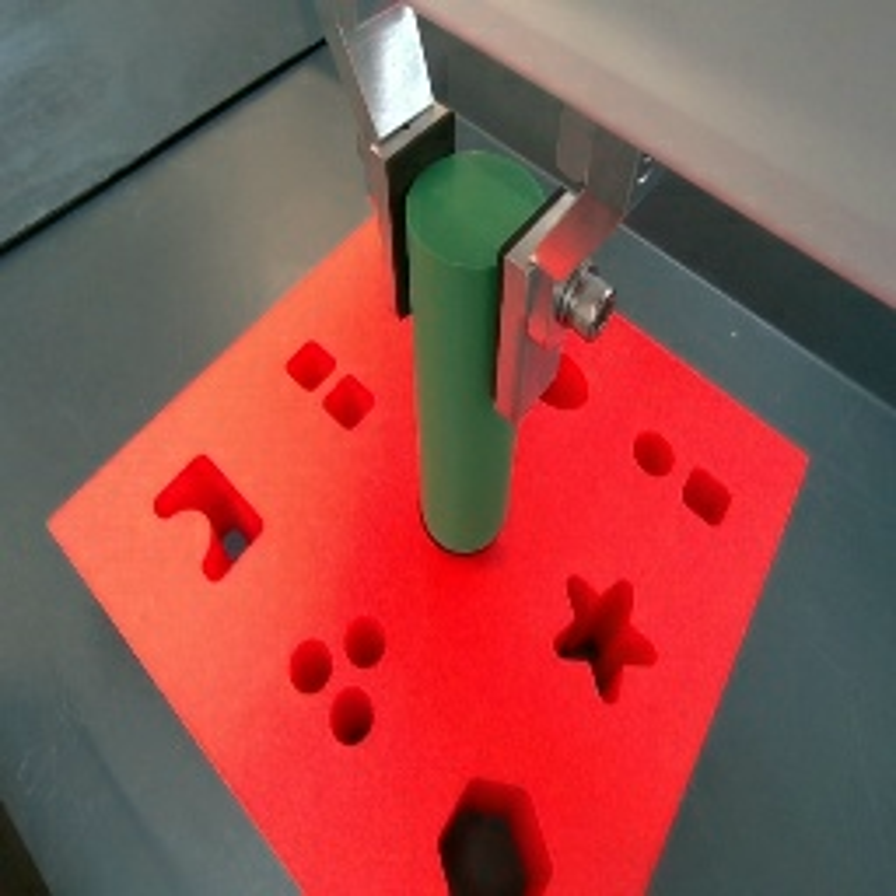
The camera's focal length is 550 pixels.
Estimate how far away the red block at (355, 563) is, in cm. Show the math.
True size ≈ 24.7 cm
Endpoints: (105, 468), (720, 703)
Size in pixels = √((720 − 105)² + (703 − 468)²) = 658 px
Depth = focal length × true size ÷ size in pixels = 550 × 24.7 ÷ 658 = 20.6 cm
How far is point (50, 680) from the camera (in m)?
0.235
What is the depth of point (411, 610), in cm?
20.3
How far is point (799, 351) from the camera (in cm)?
33.7
